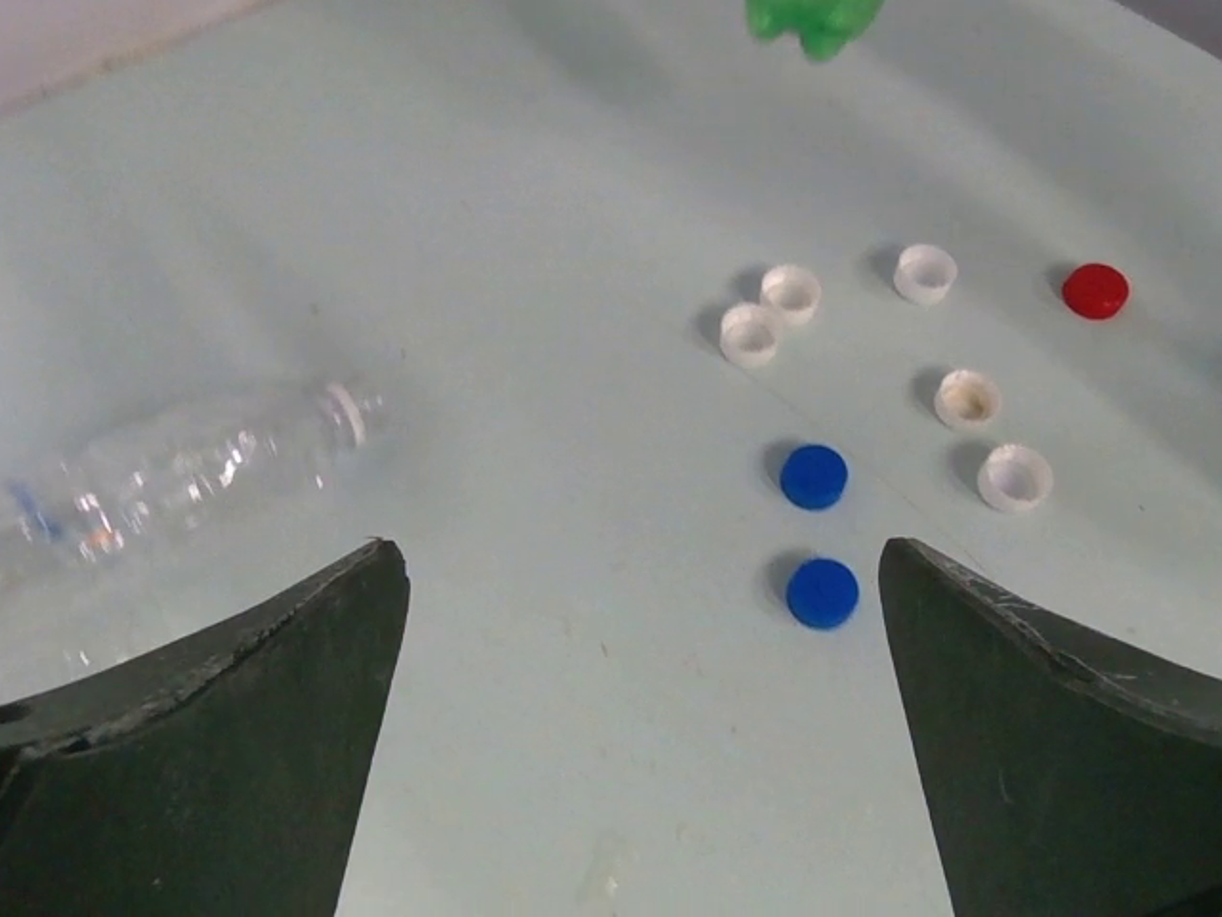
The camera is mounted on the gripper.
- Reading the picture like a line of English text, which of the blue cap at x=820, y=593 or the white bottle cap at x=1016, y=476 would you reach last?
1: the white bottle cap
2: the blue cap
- 1
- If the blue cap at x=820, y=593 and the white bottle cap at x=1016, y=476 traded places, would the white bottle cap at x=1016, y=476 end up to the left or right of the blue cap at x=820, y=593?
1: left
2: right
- 1
